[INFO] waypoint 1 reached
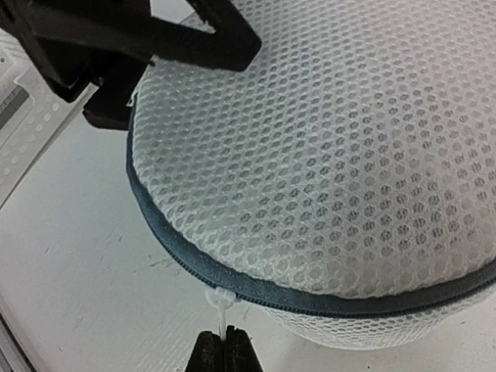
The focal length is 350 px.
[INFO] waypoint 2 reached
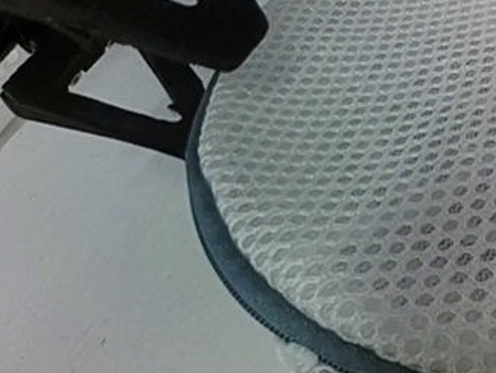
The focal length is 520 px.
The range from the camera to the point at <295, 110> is 114 mm.
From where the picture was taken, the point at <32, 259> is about 281 mm away.
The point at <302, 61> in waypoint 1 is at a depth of 116 mm.
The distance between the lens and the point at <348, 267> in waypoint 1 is 78 mm.
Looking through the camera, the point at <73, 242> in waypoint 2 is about 279 mm away.
